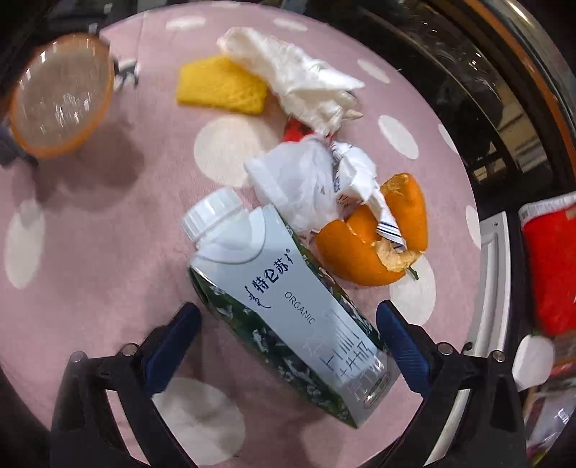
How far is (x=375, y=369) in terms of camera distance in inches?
3.20

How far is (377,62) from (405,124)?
0.222m

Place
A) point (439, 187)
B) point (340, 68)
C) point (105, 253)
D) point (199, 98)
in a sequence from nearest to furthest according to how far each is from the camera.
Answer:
point (105, 253) → point (199, 98) → point (439, 187) → point (340, 68)

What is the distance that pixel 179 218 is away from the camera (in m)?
0.121

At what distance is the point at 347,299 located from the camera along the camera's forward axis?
0.289 feet

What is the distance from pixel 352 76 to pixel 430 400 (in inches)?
13.99

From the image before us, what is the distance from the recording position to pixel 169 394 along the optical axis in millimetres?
89

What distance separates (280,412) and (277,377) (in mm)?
25

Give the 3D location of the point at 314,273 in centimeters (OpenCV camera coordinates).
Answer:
(1.0, 1.2, 8.5)

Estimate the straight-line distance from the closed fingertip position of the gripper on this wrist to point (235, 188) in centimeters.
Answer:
8.1

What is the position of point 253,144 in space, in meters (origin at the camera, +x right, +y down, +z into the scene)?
(-0.026, -0.073, 0.153)

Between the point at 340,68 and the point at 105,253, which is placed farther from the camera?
the point at 340,68

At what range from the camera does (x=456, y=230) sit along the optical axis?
0.211 m

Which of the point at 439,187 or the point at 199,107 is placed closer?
the point at 199,107

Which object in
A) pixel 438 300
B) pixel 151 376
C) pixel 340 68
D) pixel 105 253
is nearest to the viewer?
pixel 151 376

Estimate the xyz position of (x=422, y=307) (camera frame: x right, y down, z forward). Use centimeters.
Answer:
(11.5, 5.7, 16.0)

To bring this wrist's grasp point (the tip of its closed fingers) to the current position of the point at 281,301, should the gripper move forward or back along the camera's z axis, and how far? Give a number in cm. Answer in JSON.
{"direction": "back", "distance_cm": 5.2}

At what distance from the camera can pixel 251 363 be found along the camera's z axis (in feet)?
0.363

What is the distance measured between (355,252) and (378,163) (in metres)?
0.126

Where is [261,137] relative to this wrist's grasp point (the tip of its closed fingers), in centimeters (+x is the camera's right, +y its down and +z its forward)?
(-2.2, -11.7, 2.8)

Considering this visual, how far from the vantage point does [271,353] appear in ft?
0.247

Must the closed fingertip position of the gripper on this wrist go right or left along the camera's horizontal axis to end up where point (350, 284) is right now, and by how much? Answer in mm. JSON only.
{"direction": "right", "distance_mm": 40}

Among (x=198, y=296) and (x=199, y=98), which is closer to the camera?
(x=198, y=296)

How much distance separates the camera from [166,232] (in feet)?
0.383

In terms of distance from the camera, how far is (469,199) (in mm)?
252

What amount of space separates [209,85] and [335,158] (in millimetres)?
127
